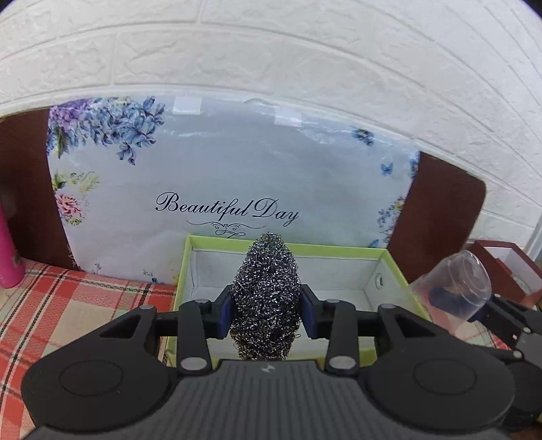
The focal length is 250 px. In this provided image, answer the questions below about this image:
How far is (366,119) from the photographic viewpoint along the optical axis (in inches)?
10.85

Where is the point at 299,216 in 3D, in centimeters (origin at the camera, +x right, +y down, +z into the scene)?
(3.9, -1.6, 31.0)

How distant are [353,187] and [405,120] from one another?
0.124 m

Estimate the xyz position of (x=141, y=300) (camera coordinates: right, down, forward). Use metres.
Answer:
(-0.172, 0.098, 0.305)

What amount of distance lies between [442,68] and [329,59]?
18.0 cm

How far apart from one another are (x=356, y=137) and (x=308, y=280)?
204mm

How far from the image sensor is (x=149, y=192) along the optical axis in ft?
0.884

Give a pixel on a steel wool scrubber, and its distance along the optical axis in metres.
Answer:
(266, 298), 0.122 metres

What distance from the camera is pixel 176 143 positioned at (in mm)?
245

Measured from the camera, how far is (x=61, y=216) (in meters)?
0.265

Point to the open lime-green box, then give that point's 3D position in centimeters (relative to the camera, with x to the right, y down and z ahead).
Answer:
[393, 271], at (17.7, 5.9, 31.8)

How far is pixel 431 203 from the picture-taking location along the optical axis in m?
0.326

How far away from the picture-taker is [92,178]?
0.247 m

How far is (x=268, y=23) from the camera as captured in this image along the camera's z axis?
205mm

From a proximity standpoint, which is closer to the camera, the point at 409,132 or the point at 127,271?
the point at 409,132

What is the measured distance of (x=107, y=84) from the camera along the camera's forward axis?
21.4cm

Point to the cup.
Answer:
(454,284)

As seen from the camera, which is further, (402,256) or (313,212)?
(402,256)

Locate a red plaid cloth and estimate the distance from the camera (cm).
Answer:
[68, 305], 25.8 cm

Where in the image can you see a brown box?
[505, 267]

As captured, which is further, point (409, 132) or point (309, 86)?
point (409, 132)

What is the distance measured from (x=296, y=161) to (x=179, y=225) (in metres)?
0.160
